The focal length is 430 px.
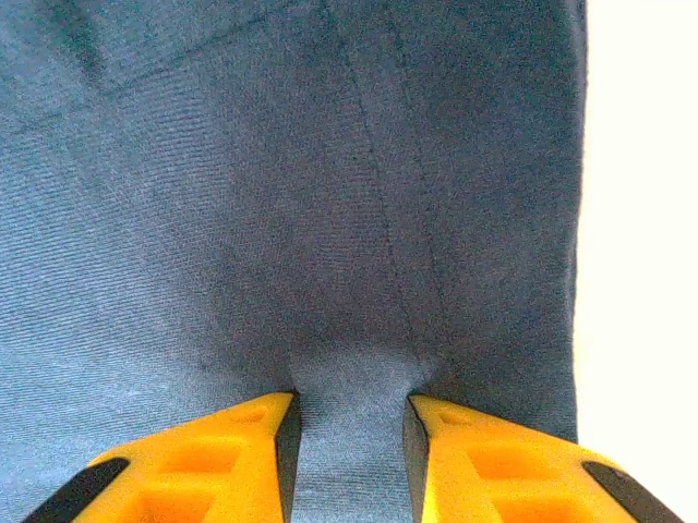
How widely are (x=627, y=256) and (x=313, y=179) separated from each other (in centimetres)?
5.6

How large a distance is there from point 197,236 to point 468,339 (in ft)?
0.186

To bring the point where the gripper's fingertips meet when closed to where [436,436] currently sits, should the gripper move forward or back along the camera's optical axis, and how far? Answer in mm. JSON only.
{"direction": "back", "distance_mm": 22}

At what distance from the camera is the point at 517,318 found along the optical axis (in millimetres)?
85

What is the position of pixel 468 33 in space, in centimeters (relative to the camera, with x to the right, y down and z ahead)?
(1.9, -3.5, 6.6)

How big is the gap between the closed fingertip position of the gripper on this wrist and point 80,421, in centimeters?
6.9

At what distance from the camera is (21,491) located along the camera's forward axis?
0.117 meters

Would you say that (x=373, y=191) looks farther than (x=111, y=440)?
No

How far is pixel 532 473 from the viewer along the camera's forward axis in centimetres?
6.6

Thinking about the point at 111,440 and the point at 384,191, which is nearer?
the point at 384,191

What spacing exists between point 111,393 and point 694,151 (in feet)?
0.402

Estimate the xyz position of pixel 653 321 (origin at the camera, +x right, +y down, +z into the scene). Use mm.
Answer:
(58, 11, 80)

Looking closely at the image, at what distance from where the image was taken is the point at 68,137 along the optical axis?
7.7 centimetres

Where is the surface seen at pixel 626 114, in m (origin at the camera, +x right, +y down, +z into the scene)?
(0.041, -0.021, 0.062)

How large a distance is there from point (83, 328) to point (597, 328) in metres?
0.104

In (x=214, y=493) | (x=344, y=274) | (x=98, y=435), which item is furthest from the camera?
(x=98, y=435)

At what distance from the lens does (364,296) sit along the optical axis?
0.083 meters

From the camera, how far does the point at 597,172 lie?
0.067 m

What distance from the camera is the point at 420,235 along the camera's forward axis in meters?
0.078

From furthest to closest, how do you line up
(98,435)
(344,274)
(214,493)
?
1. (98,435)
2. (344,274)
3. (214,493)

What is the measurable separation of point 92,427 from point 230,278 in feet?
0.198

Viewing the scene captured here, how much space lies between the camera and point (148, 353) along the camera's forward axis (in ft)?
0.301

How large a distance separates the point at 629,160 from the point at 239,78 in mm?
63

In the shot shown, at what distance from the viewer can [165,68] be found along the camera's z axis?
7.1cm

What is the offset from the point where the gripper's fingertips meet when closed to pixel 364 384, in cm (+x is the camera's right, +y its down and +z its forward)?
(0.2, -0.7, -0.2)

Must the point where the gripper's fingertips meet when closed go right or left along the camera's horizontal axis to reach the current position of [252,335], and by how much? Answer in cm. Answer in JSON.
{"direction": "left", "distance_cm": 2.1}

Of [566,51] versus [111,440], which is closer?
[566,51]
